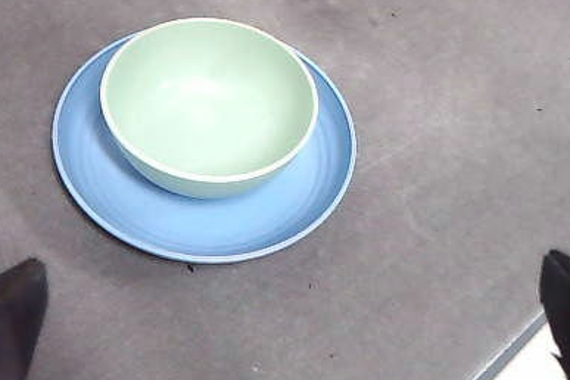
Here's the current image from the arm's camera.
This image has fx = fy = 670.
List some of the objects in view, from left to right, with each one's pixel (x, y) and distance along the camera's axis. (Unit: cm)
1. light green bowl: [205, 108]; 47.9 cm
2. blue plate: [286, 208]; 43.7 cm

